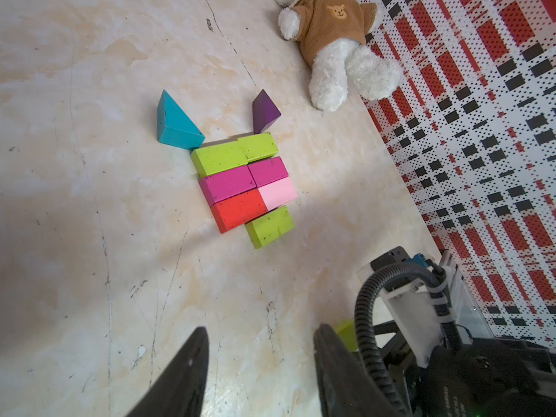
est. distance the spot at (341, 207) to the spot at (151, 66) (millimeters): 324
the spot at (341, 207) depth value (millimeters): 399
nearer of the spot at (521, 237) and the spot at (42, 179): spot at (42, 179)
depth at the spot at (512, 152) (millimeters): 504
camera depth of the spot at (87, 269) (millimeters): 169
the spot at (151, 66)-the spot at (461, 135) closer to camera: spot at (151, 66)
